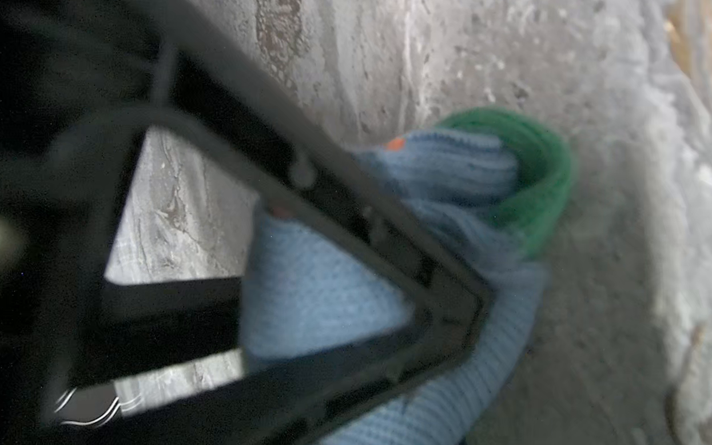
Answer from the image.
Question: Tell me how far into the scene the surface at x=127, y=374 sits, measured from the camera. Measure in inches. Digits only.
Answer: 3

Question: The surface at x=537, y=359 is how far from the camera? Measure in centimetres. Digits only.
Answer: 8

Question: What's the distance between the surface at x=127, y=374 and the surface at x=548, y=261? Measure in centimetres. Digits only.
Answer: 8

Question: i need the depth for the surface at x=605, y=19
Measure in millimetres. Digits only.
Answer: 58

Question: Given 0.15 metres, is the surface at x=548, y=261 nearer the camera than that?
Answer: yep

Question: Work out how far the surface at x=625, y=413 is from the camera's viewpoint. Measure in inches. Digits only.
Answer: 3

